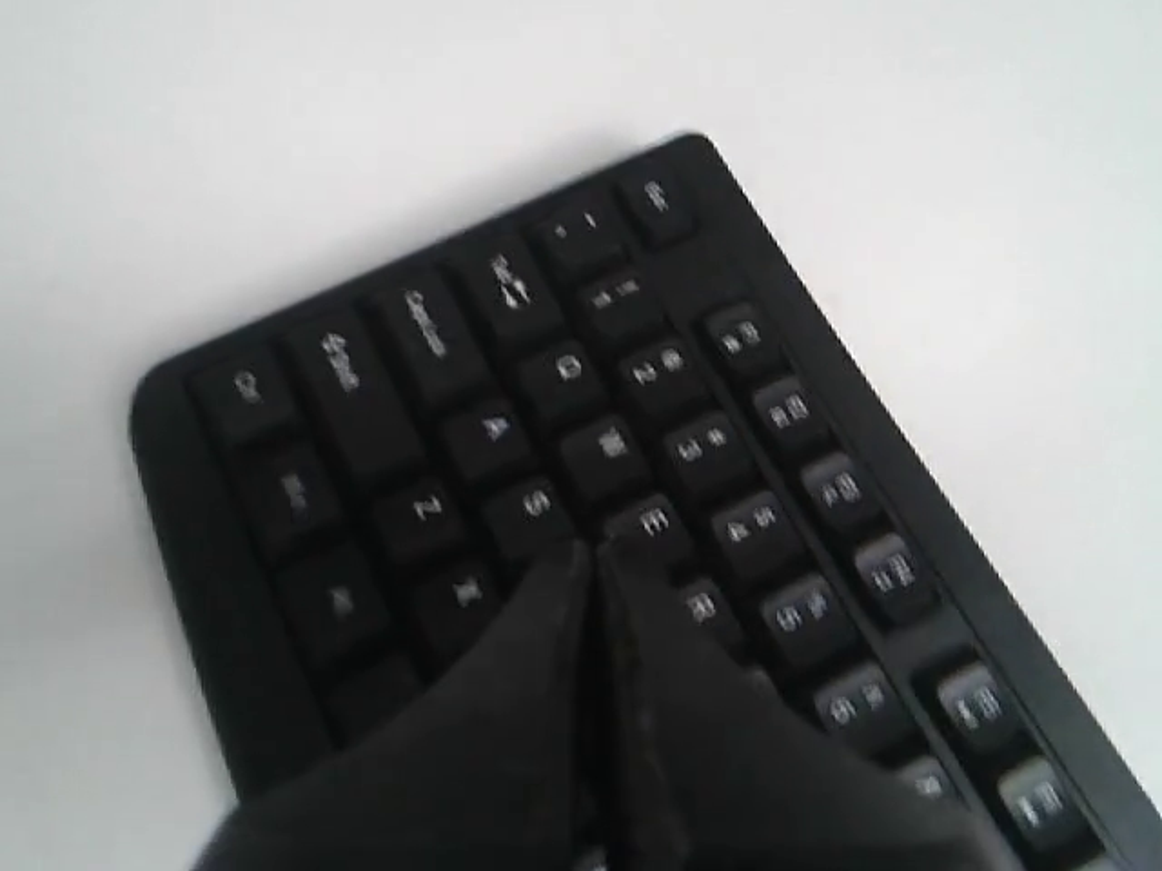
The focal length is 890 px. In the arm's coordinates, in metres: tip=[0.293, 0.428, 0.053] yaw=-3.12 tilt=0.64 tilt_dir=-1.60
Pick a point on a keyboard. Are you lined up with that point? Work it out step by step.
Keyboard: at (610, 362)
Spot straight below the gripper: (567, 653)
Gap right in the image ≈ 0.007 m
Gap up in the image ≈ 0.058 m
Image right, in the arm's axes = (cos(yaw), sin(yaw)) = (cos(-3.12), sin(-3.12)) = (-1.000, -0.022)
Image up, in the arm's axes = (-sin(yaw), cos(yaw)) = (0.022, -1.000)
Move = gap right × image right + gap up × image up = 0.007 × (-1.000, -0.022) + 0.058 × (0.022, -1.000) = (-0.006, -0.058) m
Target = tip + move = (0.293, 0.428) + (-0.006, -0.058) = (0.287, 0.370) m
Length of the move = √((-0.006)² + (-0.058)²) = 0.058 m
Lined up (within 0.02 m)? 0.058 ≥ 0.02, so no
